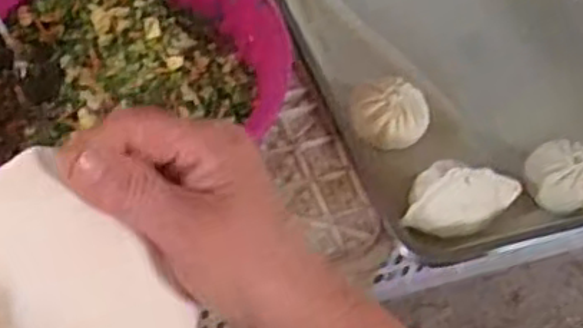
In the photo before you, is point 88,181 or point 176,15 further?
point 176,15

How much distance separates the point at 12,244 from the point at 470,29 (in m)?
0.980

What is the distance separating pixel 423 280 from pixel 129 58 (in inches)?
20.80

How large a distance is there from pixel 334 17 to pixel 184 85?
13.45 inches

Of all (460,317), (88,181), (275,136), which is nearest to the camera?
(88,181)

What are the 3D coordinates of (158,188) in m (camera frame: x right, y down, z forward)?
(-0.052, 0.009, 0.317)

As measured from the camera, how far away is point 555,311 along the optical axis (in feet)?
3.844

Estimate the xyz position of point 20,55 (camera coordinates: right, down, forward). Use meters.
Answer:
(-0.267, -0.108, 0.799)

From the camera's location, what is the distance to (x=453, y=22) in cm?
121.0

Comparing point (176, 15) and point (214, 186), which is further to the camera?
point (176, 15)

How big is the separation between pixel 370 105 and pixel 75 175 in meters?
0.600

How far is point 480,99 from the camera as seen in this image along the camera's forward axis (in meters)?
1.180

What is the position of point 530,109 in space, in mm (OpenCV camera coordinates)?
(309, -69, 1130)

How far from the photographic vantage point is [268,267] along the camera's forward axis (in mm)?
324

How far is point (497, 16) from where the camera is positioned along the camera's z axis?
1.178 m

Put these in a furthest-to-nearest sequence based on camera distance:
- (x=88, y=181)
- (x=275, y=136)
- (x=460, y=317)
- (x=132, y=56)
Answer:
(x=460, y=317) → (x=275, y=136) → (x=132, y=56) → (x=88, y=181)

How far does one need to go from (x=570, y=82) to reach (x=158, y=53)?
0.578 meters

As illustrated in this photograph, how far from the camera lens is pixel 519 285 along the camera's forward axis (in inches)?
45.83

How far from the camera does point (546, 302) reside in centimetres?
119.7

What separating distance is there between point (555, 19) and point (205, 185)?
91.5 cm

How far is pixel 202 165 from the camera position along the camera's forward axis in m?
0.327

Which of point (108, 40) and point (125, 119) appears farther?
point (108, 40)

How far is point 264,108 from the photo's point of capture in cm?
73.3
